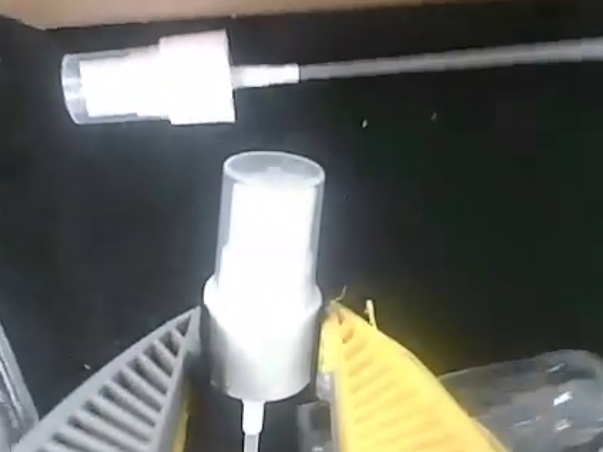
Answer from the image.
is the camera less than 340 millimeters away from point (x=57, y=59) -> yes
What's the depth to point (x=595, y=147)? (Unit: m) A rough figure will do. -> Estimated at 0.20 meters.
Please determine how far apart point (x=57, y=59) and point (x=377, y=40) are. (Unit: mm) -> roughly 91 millimeters
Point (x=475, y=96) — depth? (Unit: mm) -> Maybe 194 millimeters.
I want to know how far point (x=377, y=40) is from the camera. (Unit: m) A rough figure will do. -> 0.19 meters from the camera.
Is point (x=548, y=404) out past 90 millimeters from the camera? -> yes
